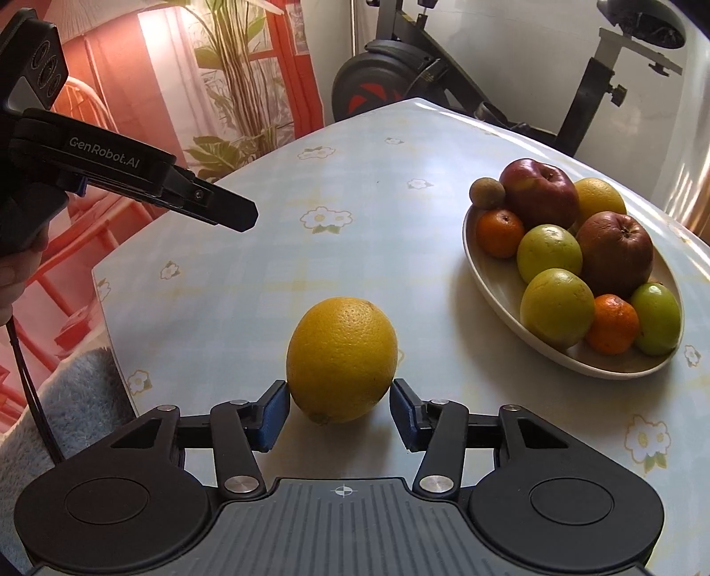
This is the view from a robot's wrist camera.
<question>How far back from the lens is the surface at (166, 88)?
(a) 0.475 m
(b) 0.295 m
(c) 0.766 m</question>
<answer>a</answer>
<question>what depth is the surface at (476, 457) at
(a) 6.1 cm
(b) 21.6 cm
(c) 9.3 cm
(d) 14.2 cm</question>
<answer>d</answer>
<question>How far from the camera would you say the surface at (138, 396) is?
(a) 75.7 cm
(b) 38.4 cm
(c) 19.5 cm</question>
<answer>c</answer>
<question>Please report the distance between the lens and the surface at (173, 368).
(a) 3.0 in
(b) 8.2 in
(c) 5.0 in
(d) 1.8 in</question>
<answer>b</answer>
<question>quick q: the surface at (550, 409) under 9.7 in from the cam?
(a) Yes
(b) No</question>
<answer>a</answer>
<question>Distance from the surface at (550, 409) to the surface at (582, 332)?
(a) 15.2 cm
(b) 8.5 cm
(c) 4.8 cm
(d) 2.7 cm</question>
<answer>c</answer>
